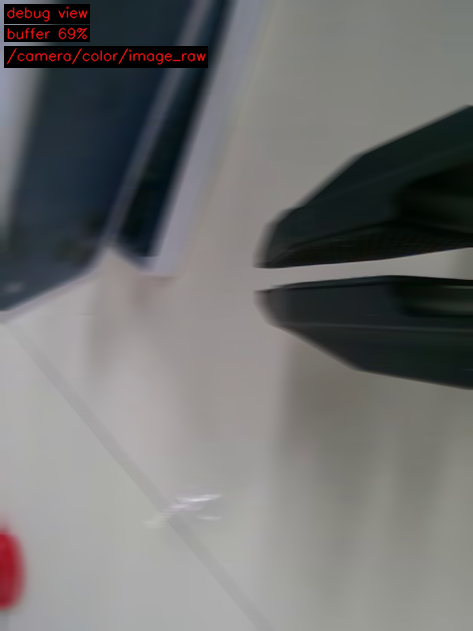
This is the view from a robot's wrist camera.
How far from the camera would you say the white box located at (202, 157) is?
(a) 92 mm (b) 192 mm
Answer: b
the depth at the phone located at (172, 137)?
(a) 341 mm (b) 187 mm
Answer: b
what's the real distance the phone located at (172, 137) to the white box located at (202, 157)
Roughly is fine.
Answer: 17 mm
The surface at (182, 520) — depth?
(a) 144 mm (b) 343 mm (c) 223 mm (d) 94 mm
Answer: c
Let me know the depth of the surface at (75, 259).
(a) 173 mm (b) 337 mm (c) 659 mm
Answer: a
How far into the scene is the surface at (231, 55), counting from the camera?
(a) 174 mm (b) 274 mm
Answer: a
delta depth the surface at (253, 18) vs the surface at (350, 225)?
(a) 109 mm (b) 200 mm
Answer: a
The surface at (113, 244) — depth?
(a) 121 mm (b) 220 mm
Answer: b
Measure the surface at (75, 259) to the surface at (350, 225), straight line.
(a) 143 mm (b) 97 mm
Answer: a
